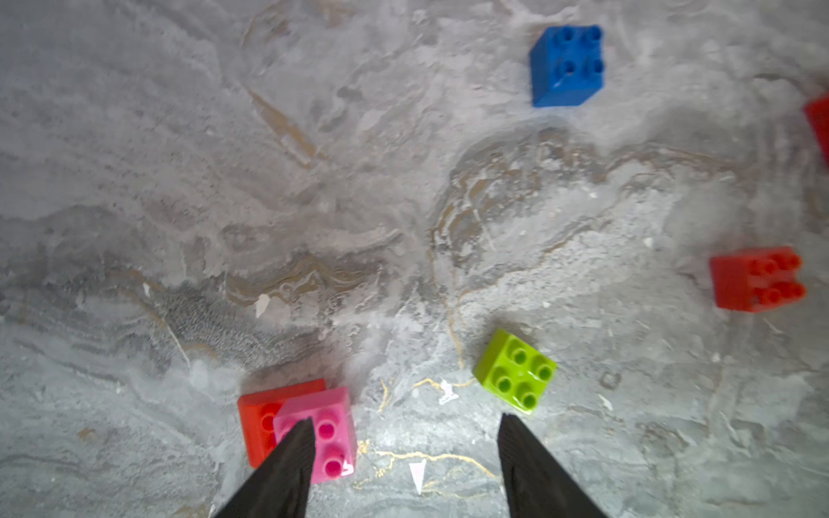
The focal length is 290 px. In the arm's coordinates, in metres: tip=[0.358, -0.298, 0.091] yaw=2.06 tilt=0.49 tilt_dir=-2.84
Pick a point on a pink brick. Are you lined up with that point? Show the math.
Pink brick: pixel (326, 405)
Going straight down, the gripper lands at: (395, 358)
Gap right in the picture ≈ -0.033 m
Gap up in the picture ≈ -0.009 m
Picture right, in the arm's axes = (cos(yaw), sin(yaw)) = (cos(2.06), sin(2.06)) = (-0.470, 0.883)
Picture up, in the arm's axes = (-sin(yaw), cos(yaw)) = (-0.883, -0.470)
Move = gap right × picture right + gap up × picture up = -0.033 × (-0.470, 0.883) + (-0.009) × (-0.883, -0.470) = (0.023, -0.025) m
New position = tip + move = (0.358, -0.298) + (0.023, -0.025) = (0.381, -0.323) m
Distance to move = √(0.023² + (-0.025)²) = 0.034 m
Lined up (within 0.02 m)? 0.034 ≥ 0.02, so no
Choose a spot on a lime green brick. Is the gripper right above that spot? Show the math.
Lime green brick: pixel (514, 371)
Going straight down, the gripper lands at: (395, 358)
Gap right in the picture ≈ 0.064 m
Gap up in the picture ≈ -0.003 m
Picture right, in the arm's axes = (cos(yaw), sin(yaw)) = (cos(2.06), sin(2.06)) = (-0.470, 0.883)
Picture up, in the arm's axes = (-sin(yaw), cos(yaw)) = (-0.883, -0.470)
Move = gap right × picture right + gap up × picture up = 0.064 × (-0.470, 0.883) + (-0.003) × (-0.883, -0.470) = (-0.027, 0.058) m
New position = tip + move = (0.358, -0.298) + (-0.027, 0.058) = (0.331, -0.240) m
Distance to move = √((-0.027)² + 0.058²) = 0.064 m
Lined up (within 0.02 m)? 0.064 ≥ 0.02, so no
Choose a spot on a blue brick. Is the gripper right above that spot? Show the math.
Blue brick: pixel (565, 55)
Going straight down, the gripper lands at: (395, 358)
Gap right in the picture ≈ 0.091 m
Gap up in the picture ≈ 0.156 m
Picture right, in the arm's axes = (cos(yaw), sin(yaw)) = (cos(2.06), sin(2.06)) = (-0.470, 0.883)
Picture up, in the arm's axes = (-sin(yaw), cos(yaw)) = (-0.883, -0.470)
Move = gap right × picture right + gap up × picture up = 0.091 × (-0.470, 0.883) + 0.156 × (-0.883, -0.470) = (-0.181, 0.007) m
New position = tip + move = (0.358, -0.298) + (-0.181, 0.007) = (0.177, -0.291) m
Distance to move = √((-0.181)² + 0.007²) = 0.181 m
Lined up (within 0.02 m)? 0.181 ≥ 0.02, so no
